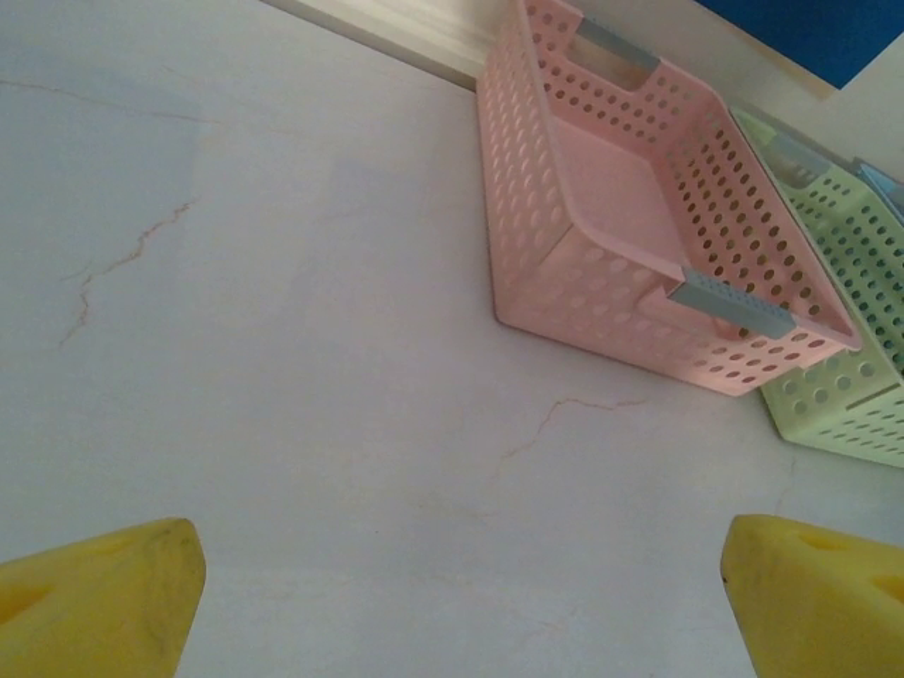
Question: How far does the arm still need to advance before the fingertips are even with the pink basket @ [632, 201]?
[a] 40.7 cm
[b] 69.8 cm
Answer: [a]

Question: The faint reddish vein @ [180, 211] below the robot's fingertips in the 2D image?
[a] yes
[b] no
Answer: [b]

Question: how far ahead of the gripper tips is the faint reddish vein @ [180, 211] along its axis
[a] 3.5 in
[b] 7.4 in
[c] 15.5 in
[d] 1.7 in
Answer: [b]

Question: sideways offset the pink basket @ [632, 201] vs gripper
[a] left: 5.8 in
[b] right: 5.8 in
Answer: [b]

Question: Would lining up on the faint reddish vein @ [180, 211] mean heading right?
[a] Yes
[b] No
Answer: [b]

